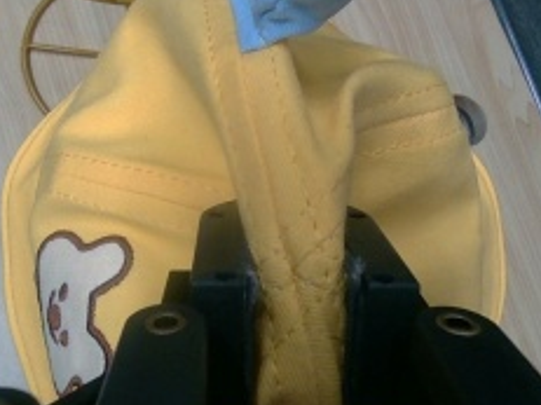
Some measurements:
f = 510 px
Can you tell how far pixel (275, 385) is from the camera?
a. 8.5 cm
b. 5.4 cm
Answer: a.
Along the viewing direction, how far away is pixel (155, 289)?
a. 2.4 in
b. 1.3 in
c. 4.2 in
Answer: c.
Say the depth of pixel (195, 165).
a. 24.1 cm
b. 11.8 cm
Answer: b.
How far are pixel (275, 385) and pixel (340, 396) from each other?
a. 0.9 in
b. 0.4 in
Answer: b.
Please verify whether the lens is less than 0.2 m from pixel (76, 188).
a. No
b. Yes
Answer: b.
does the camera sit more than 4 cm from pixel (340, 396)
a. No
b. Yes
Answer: b.
